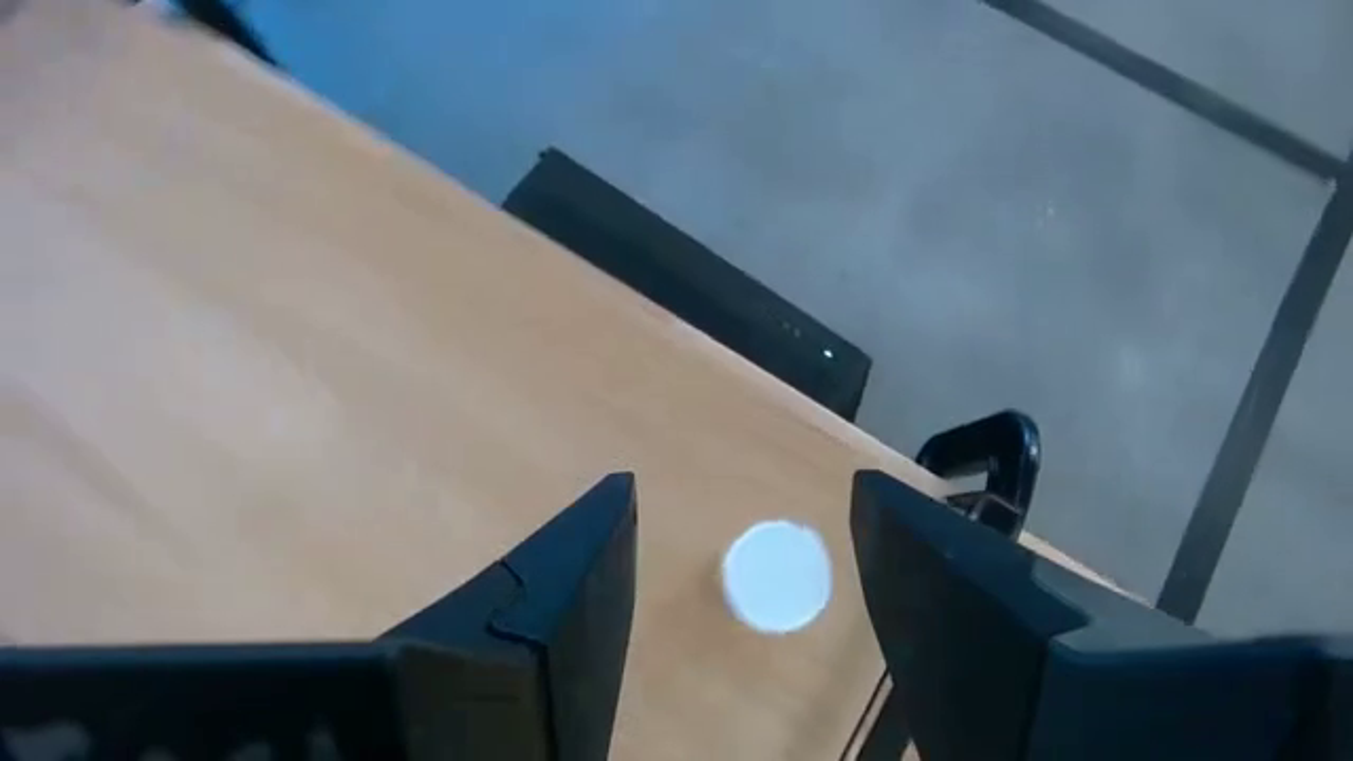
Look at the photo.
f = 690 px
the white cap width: 0.026 metres
